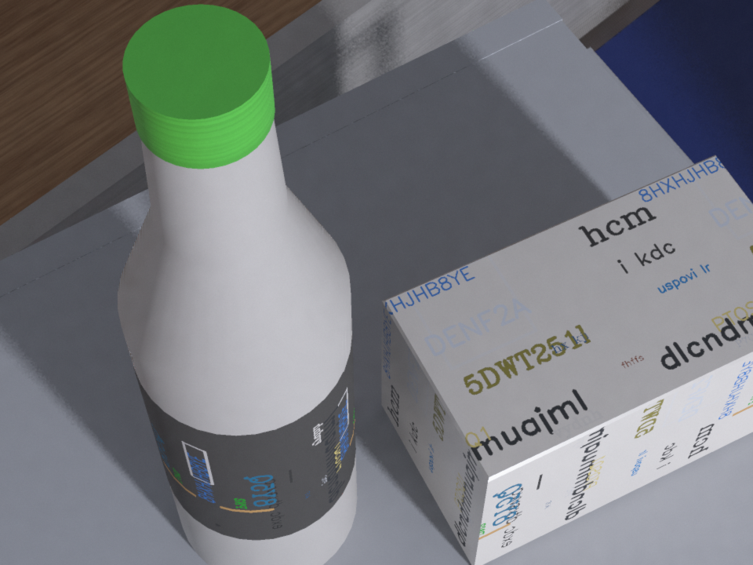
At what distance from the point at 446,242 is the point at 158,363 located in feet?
0.674

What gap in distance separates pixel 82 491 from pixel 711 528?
211mm

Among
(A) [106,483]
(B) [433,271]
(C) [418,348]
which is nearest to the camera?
(C) [418,348]

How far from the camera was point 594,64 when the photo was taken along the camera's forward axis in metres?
0.597

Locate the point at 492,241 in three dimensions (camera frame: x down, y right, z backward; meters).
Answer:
(-0.015, 0.043, -0.554)

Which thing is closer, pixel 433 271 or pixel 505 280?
pixel 505 280

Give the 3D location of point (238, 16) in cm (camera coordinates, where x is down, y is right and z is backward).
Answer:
(-5.5, -2.9, -30.9)

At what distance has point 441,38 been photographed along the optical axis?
0.971 meters

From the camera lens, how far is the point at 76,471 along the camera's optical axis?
0.506m

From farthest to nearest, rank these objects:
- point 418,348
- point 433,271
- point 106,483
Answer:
point 433,271 → point 106,483 → point 418,348

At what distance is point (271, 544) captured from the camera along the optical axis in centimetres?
45.6

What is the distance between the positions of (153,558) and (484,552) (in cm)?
10.9

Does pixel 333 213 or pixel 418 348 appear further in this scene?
pixel 333 213

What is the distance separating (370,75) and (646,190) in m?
0.479

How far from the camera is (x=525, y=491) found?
1.471 feet

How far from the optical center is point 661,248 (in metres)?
0.465

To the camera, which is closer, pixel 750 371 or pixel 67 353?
pixel 750 371

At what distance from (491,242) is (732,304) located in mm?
121

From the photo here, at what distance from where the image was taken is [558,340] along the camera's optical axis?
1.471ft

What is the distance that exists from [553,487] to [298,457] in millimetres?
92

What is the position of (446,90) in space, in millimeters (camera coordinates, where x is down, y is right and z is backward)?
(-76, 28, -590)

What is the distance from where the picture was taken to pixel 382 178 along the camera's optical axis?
0.568 metres

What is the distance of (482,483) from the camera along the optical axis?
1.417 feet
